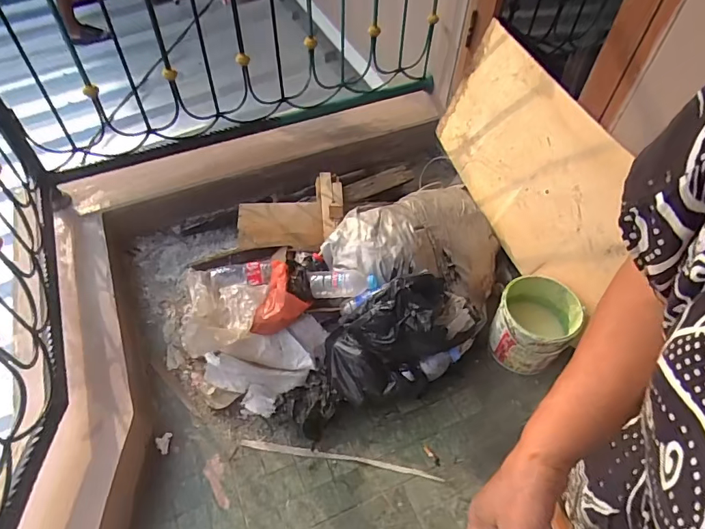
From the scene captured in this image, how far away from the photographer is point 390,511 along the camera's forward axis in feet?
3.286

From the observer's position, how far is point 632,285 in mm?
372

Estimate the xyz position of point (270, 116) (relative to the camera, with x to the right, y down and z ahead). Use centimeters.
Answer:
(-27.2, -48.8, 153.2)

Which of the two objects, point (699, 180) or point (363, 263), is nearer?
point (699, 180)

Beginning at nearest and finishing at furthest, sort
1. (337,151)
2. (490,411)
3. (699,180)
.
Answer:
(699,180) → (490,411) → (337,151)

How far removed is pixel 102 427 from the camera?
0.995 meters

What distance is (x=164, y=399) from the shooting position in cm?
115.0

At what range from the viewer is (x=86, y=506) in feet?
3.069

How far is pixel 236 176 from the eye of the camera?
1517 mm

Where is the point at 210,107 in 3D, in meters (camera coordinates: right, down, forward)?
(-0.655, -0.721, 2.136)

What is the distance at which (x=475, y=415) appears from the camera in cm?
114.3

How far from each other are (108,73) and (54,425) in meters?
1.544

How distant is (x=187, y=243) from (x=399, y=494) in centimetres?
97.2

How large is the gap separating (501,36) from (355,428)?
1082 millimetres

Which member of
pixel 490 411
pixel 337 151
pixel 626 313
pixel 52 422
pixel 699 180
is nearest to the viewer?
pixel 699 180

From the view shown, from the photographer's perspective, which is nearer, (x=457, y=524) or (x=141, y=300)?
(x=457, y=524)

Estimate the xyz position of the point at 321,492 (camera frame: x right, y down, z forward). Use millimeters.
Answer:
(-69, 503, 1025)

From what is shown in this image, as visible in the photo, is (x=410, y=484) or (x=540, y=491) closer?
(x=540, y=491)

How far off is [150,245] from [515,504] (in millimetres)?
1374

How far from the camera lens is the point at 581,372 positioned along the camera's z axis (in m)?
0.391

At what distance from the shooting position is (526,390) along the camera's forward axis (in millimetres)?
1176

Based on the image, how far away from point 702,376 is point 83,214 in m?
1.556

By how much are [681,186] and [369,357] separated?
0.824 m
